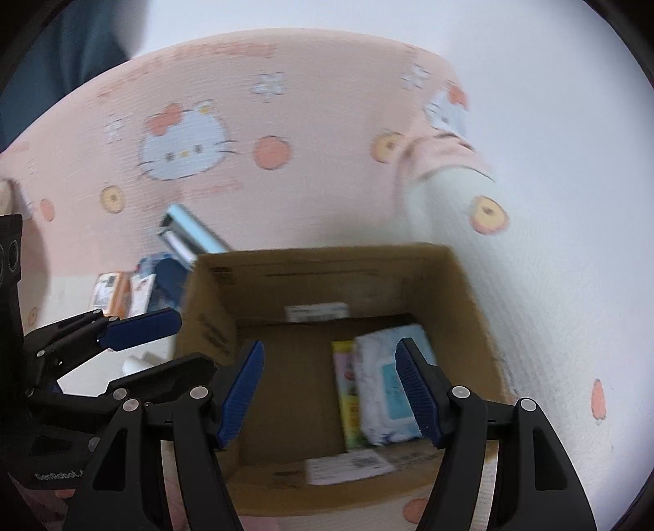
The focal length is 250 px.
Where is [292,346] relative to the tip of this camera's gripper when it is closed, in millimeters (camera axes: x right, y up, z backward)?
(-51, -70, -224)

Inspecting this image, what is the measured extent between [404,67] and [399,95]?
0.186 feet

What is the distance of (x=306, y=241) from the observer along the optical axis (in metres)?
0.506

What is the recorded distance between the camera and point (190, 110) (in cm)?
31.2

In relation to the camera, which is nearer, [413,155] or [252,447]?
[252,447]

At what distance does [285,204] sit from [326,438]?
1.307 ft

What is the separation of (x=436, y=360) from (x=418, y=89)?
0.432 m

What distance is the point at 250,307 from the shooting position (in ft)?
1.049

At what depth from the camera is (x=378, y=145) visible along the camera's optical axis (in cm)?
39.0

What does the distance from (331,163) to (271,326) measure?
292 millimetres

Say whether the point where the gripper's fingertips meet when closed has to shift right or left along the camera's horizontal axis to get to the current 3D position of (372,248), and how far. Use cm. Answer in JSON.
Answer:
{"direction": "right", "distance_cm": 5.0}

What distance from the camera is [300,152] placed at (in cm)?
39.9

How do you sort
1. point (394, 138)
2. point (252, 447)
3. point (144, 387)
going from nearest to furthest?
point (144, 387), point (252, 447), point (394, 138)

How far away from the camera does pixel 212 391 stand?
75 mm

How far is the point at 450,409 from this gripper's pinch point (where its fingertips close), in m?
0.073

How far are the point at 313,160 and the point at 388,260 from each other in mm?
241

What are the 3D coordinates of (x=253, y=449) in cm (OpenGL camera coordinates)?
(-9.6, -23.0, -26.0)

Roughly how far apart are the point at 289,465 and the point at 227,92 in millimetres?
545

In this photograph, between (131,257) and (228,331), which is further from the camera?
(131,257)

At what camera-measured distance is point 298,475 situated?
20.4 cm

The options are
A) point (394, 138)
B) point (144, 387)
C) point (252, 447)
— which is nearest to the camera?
point (144, 387)

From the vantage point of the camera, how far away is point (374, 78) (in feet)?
1.037

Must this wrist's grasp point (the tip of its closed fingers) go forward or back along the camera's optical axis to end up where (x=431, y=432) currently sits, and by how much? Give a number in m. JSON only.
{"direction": "back", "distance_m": 0.062}

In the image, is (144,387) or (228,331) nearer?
(144,387)

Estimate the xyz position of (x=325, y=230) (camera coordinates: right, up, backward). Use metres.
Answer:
(-0.002, 0.086, -0.493)

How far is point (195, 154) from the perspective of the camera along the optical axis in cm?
37.1

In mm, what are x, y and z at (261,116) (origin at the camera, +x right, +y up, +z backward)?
(-109, 262, -350)
